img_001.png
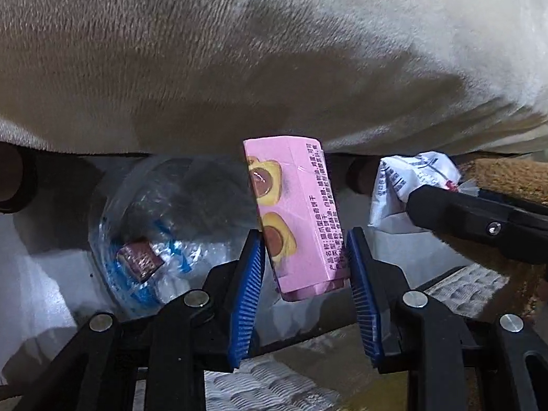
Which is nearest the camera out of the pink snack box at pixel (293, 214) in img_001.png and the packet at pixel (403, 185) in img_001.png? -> the pink snack box
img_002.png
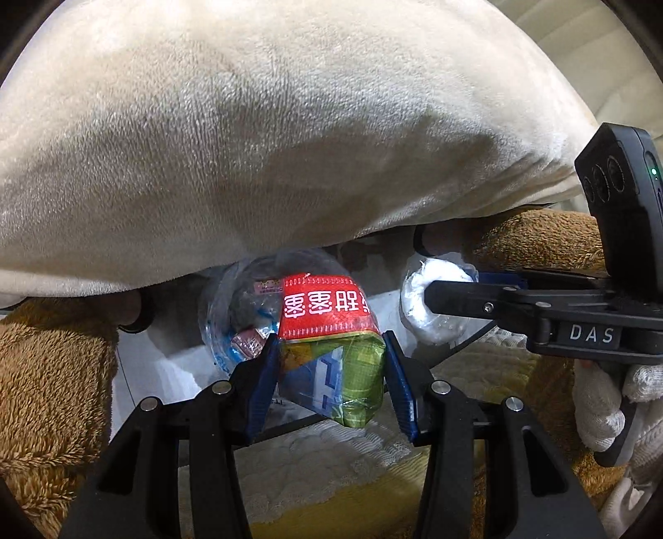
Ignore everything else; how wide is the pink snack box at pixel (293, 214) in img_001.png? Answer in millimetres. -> approx. 29 mm
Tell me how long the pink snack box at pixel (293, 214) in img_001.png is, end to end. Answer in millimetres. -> approx. 61 mm
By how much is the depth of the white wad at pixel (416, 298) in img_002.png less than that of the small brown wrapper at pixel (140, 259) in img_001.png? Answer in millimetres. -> 275 mm
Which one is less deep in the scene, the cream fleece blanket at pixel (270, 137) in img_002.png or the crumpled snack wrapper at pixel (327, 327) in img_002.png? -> the cream fleece blanket
